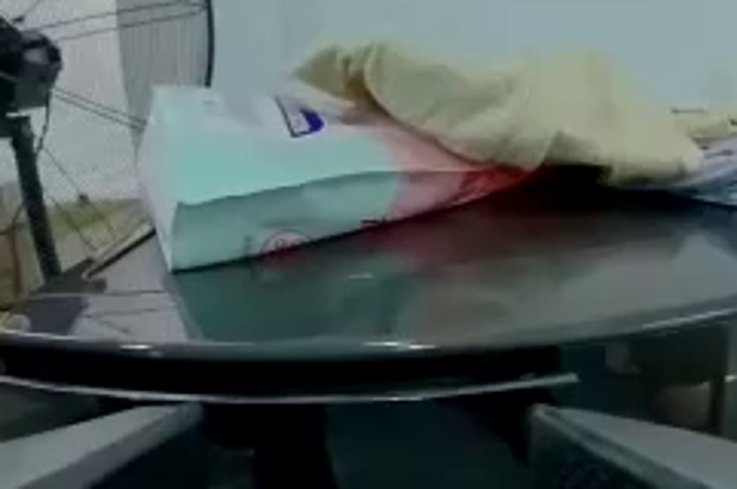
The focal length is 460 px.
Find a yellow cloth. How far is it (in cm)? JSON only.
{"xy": [499, 105], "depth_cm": 20.9}
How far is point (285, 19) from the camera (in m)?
0.862
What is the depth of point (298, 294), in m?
0.131
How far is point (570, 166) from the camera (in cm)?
22.3
